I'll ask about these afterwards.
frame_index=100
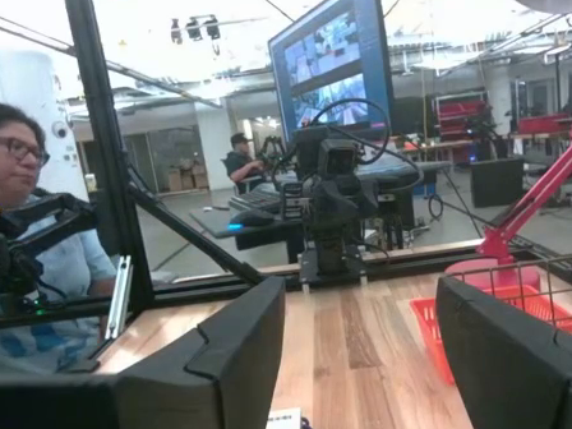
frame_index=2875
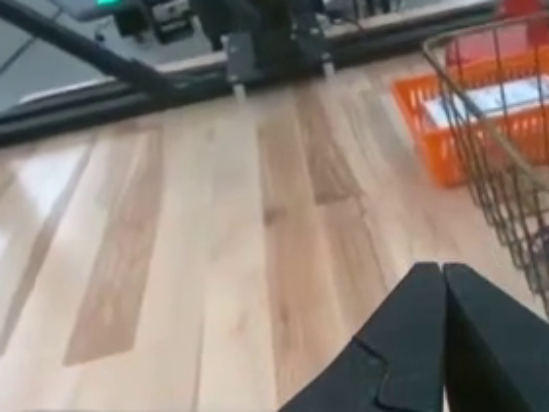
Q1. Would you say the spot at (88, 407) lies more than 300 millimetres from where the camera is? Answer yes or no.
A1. yes

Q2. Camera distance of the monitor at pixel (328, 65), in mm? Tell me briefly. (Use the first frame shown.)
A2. It's roughly 1276 millimetres from the lens.

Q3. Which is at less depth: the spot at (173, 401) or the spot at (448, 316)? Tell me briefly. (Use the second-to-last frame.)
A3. The spot at (173, 401) is nearer.

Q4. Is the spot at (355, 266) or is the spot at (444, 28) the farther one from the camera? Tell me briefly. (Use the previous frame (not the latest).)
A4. The farther one is the spot at (444, 28).

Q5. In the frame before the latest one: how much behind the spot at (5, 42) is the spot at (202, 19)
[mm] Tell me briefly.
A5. 608 millimetres.

